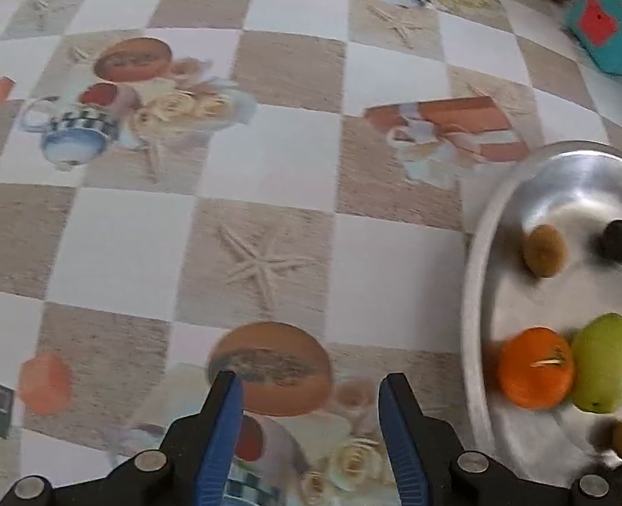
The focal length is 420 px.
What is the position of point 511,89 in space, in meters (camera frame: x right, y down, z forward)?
(0.136, -0.112, 0.246)

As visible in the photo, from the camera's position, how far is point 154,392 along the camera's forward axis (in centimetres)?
16.1

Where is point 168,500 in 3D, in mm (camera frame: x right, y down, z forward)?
(-25, 43, 61)

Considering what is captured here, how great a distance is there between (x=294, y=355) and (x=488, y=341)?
3.54 inches

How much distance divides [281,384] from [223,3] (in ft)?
0.81

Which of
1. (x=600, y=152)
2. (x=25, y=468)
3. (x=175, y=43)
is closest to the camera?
(x=25, y=468)

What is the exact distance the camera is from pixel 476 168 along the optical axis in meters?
0.22

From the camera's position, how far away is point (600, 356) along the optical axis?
15.4 centimetres

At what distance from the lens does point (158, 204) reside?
0.19 meters

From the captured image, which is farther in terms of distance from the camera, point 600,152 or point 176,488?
point 600,152

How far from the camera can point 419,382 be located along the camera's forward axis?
0.17 meters

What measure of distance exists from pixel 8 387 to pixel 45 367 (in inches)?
0.97

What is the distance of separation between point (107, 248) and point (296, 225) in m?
0.09

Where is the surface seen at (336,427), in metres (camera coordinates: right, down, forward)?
(0.011, 0.073, 0.164)

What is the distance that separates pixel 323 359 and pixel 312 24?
209 millimetres

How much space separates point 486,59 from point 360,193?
15.4 cm

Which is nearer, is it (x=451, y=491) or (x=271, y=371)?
(x=451, y=491)

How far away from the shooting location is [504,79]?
0.818ft

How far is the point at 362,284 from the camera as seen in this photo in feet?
0.62

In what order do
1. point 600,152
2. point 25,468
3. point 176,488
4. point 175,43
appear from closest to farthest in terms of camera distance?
point 176,488
point 25,468
point 600,152
point 175,43

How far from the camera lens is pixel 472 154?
22.2 cm

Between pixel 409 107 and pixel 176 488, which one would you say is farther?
pixel 409 107

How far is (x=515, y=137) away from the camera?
0.23m
